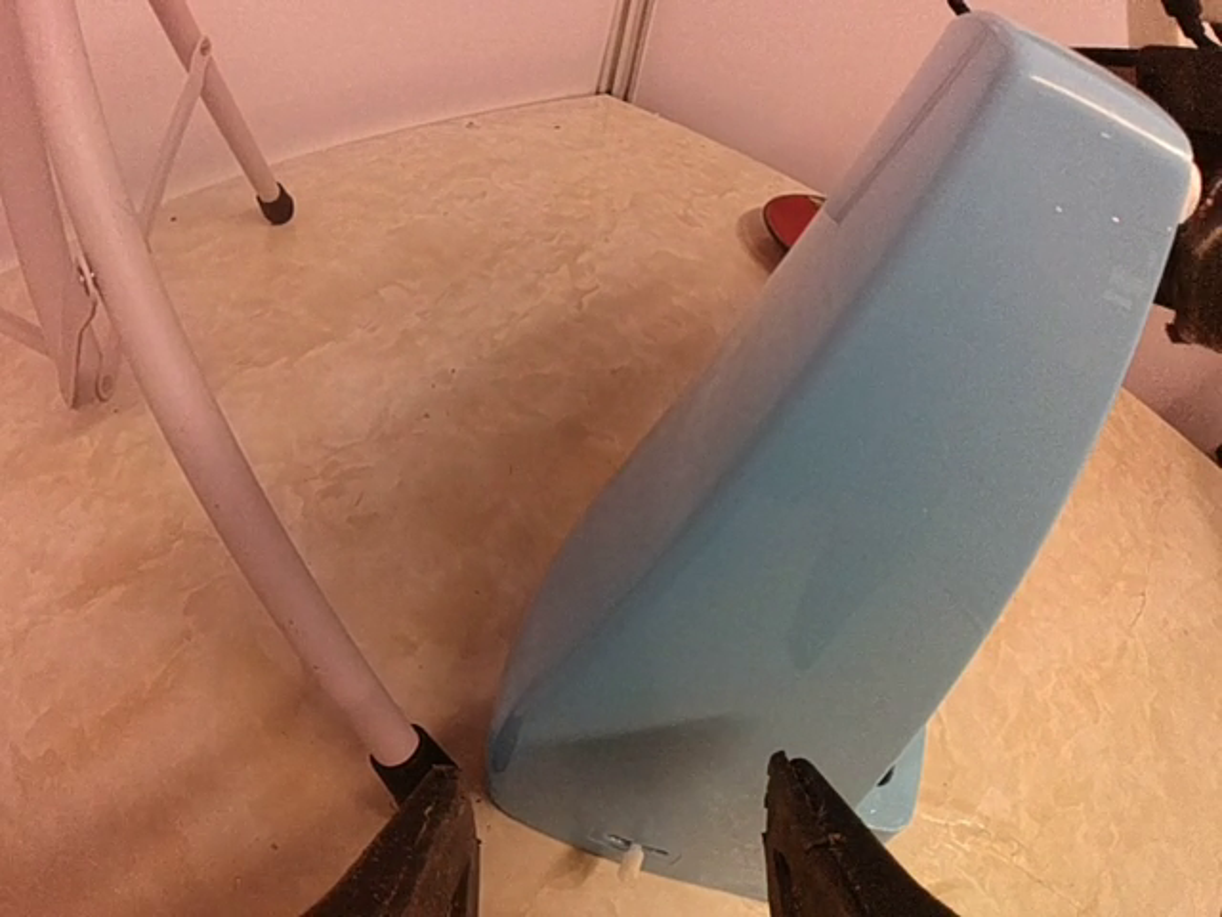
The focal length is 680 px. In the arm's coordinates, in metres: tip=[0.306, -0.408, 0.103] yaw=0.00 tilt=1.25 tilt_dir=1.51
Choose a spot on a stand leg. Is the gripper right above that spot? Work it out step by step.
Stand leg: pixel (172, 383)
Going straight down, the gripper lands at: (558, 887)
Gap right in the picture ~ -0.089 m
Gap up in the picture ~ 0.056 m
Picture right, in the arm's axes = (cos(yaw), sin(yaw)) = (cos(0.00), sin(0.00)) = (1.000, 0.000)
Picture up, in the arm's axes = (-sin(yaw), cos(yaw)) = (0.000, 1.000)
Move = gap right * picture right + gap up * picture up = -0.089 * (1.000, 0.000) + 0.056 * (0.000, 1.000) = (-0.089, 0.056) m
Goal = tip + move = (0.306, -0.408) + (-0.089, 0.056) = (0.217, -0.352) m
Distance to move = sqrt((-0.089)**2 + 0.056**2) = 0.105 m
Lined up (within 0.02 m)? 0.105 >= 0.02, so no
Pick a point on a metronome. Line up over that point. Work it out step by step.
Metronome: pixel (860, 478)
Going straight down, the gripper lands at: (558, 887)
Gap right in the picture ~ 0.021 m
Gap up in the picture ~ 0.022 m
Picture right, in the arm's axes = (cos(yaw), sin(yaw)) = (cos(0.00), sin(0.00)) = (1.000, 0.000)
Picture up, in the arm's axes = (-sin(yaw), cos(yaw)) = (0.000, 1.000)
Move = gap right * picture right + gap up * picture up = 0.021 * (1.000, 0.000) + 0.022 * (0.000, 1.000) = (0.021, 0.022) m
Goal = tip + move = (0.306, -0.408) + (0.021, 0.022) = (0.327, -0.386) m
Distance to move = sqrt(0.021**2 + 0.022**2) = 0.030 m
Already lined up (within 0.02 m)? 0.030 >= 0.02, so no
